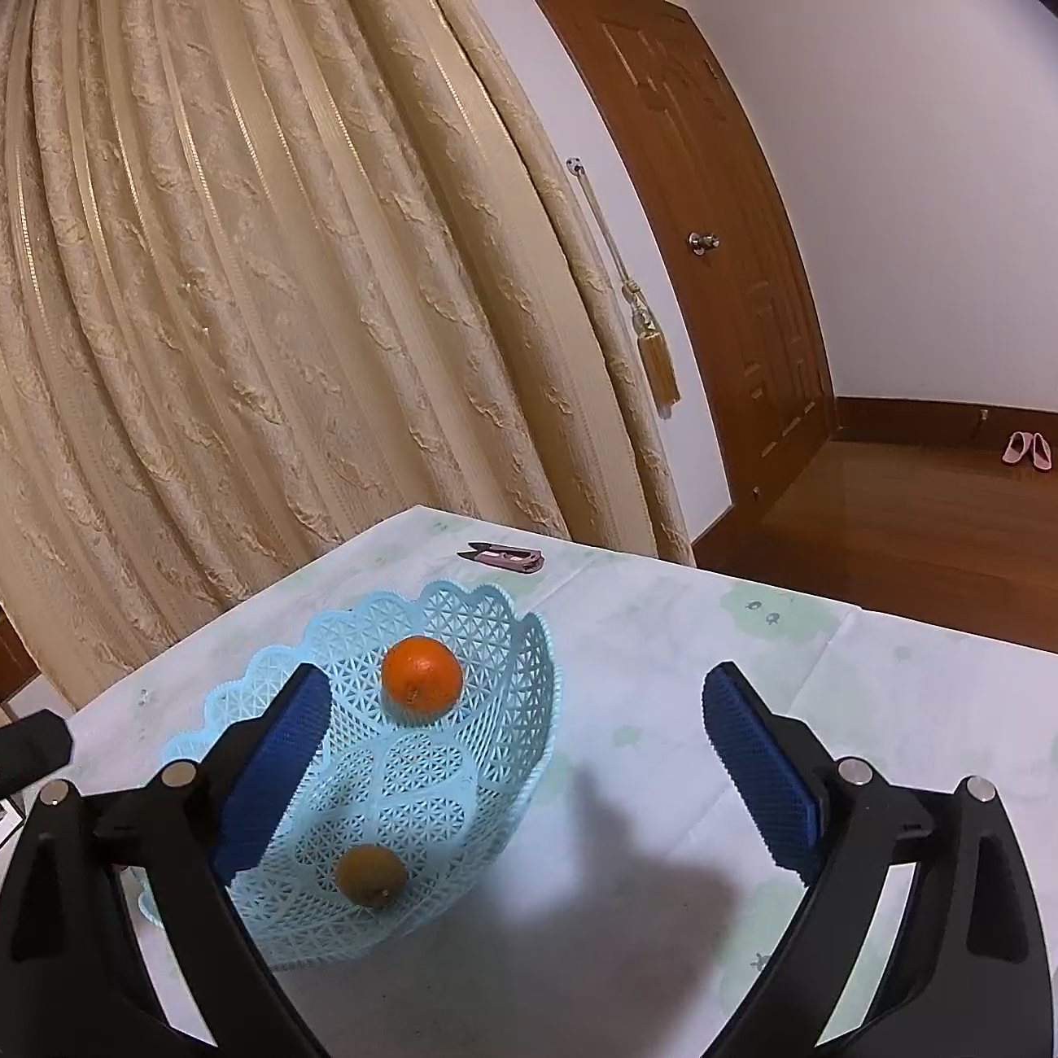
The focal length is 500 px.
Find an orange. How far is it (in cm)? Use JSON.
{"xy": [420, 670], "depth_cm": 22.6}
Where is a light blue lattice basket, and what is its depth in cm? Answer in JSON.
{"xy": [443, 791], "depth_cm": 19.6}
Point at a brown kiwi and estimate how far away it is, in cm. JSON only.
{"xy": [370, 872], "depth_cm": 14.2}
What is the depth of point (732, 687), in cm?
9.3
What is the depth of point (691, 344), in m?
1.27
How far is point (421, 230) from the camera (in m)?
0.70
